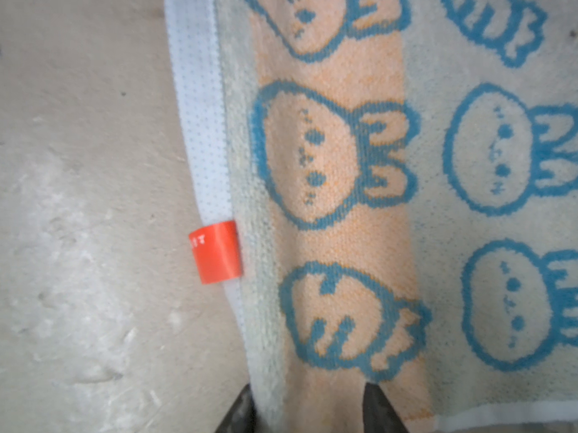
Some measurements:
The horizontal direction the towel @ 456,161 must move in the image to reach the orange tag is left.
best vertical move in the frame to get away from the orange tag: down
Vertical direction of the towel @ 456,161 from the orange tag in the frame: up
